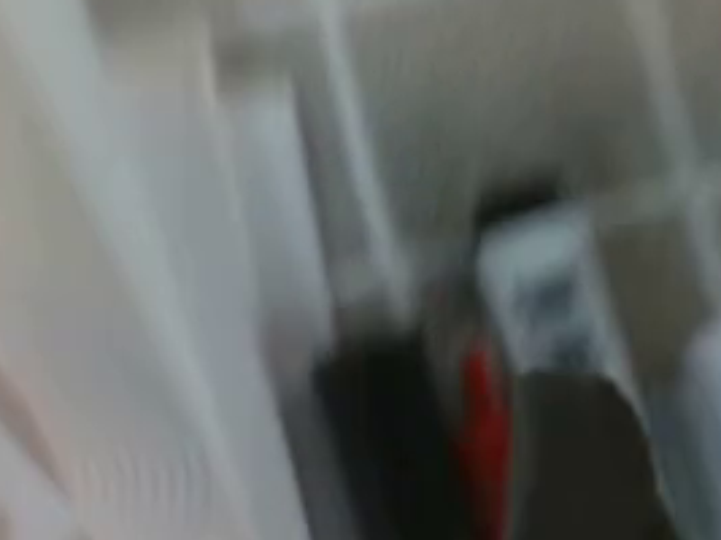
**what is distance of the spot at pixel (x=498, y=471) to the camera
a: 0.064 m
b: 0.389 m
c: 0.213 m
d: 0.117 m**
c

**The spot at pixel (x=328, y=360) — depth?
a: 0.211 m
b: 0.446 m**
a

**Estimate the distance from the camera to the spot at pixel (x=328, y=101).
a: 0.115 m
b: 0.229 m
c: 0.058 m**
b

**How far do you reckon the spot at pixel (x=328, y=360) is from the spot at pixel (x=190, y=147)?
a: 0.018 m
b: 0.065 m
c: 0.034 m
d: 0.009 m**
c

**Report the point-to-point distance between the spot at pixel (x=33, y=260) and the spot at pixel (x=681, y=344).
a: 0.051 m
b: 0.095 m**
b

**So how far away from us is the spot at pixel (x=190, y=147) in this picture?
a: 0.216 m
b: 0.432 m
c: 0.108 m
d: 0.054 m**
a

